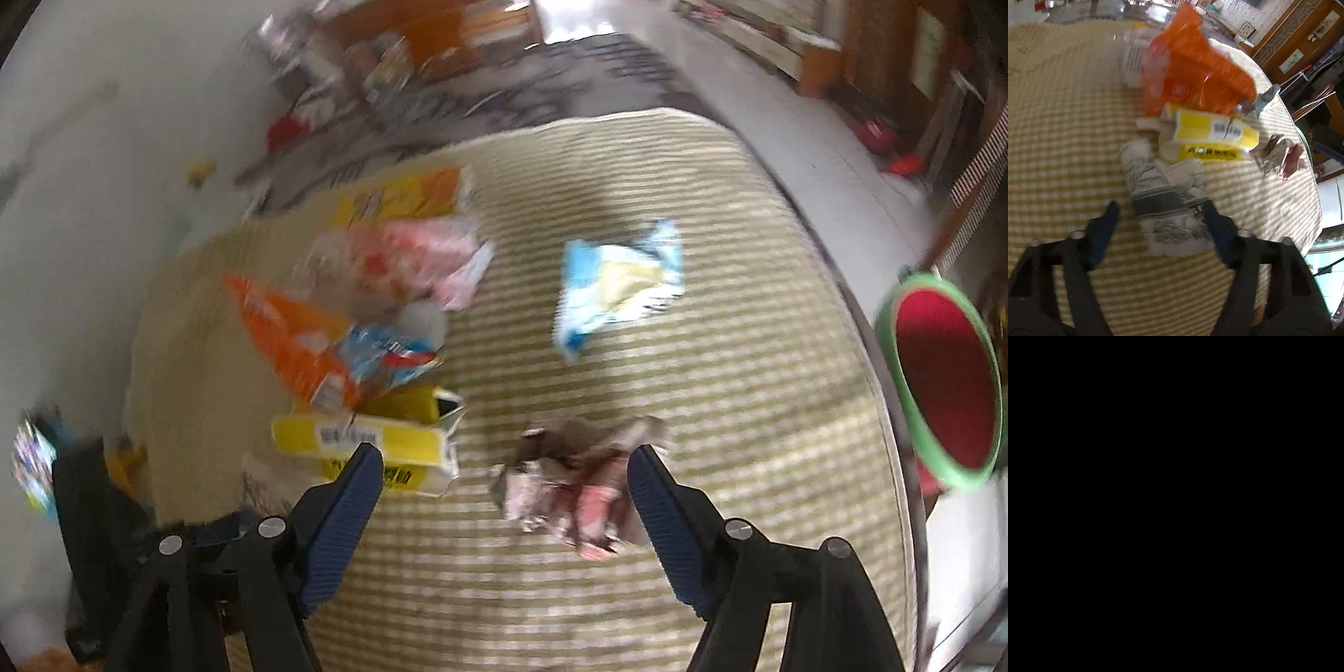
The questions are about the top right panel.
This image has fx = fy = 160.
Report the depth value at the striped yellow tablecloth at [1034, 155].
10.3 cm.
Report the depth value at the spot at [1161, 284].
11.4 cm.
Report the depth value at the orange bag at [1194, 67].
9.5 cm.
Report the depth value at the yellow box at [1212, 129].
12.5 cm.
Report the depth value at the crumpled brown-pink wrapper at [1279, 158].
17.7 cm.
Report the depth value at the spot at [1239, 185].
17.9 cm.
